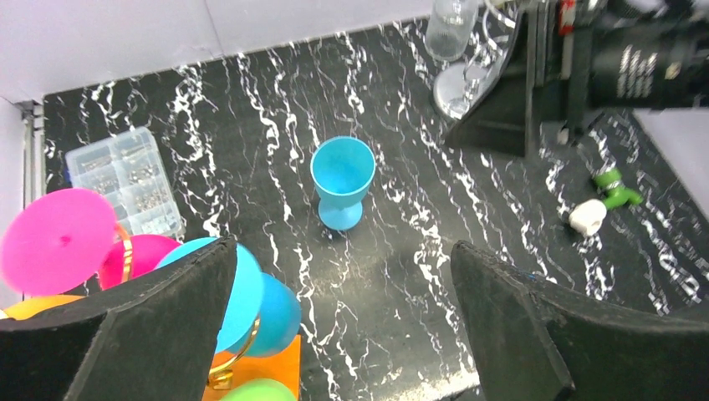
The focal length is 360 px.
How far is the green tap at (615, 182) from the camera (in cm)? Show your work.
True size ≈ 6.8 cm
Opposite edges: (609, 168), (624, 204)
Apparent size = sqrt((624 - 609)^2 + (204 - 168)^2) = 39 px
Depth = focal length * true size / apparent size = 360 * 6.8 / 39 = 62.8 cm
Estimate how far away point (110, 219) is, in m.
0.245
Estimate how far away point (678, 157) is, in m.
0.678
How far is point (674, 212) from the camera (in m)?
0.646
